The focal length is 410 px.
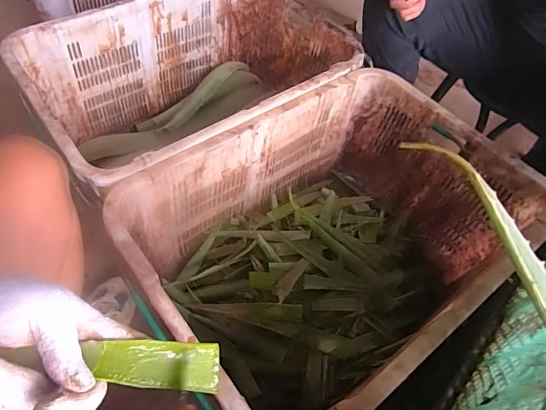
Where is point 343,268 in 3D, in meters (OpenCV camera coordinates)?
(0.134, 0.123, 0.803)

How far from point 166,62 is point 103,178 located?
61.9 cm

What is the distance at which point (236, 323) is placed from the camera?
73.9 centimetres

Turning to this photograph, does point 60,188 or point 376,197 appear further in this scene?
point 376,197

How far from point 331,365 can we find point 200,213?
0.386 metres

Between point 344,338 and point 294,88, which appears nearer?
point 344,338

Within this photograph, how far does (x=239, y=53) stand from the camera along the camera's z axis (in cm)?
127.0

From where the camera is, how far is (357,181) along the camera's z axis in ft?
3.660

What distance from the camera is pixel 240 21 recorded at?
1.206 m

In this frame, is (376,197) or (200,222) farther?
(376,197)

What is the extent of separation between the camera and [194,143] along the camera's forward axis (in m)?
0.718

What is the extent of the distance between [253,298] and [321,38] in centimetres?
66.8

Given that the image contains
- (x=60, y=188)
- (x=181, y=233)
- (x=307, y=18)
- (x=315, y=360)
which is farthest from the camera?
(x=307, y=18)

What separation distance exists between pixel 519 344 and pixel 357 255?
0.315m

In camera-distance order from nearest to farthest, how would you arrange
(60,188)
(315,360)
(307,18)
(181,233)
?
(60,188), (315,360), (181,233), (307,18)

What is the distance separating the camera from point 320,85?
2.828 feet

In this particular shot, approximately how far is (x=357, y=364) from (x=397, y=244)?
276 millimetres

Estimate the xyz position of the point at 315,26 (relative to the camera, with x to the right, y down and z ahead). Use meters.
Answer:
(0.102, -0.443, 1.032)

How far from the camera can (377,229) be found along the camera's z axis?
89.6cm

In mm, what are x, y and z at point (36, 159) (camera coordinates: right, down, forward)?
(-283, -55, 466)

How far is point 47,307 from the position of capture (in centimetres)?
25.5

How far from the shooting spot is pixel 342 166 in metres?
1.124

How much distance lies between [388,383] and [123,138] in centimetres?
88.4
